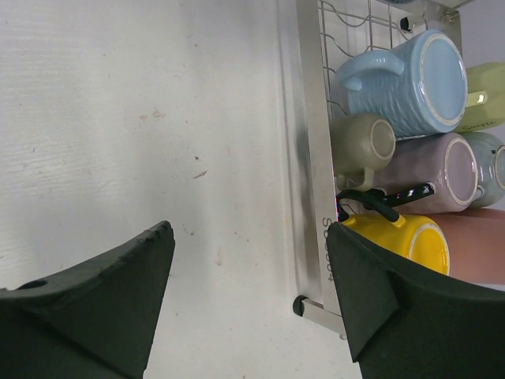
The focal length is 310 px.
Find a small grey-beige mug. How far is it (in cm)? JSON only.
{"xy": [364, 142], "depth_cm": 28.6}
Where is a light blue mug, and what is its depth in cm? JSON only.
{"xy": [413, 84], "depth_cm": 27.9}
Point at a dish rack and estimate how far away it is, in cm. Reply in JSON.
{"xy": [337, 29], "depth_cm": 40.6}
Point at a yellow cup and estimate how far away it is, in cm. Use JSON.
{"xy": [414, 237], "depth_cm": 25.9}
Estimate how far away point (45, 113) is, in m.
0.231
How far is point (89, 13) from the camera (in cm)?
24.8
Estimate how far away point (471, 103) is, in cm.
34.9
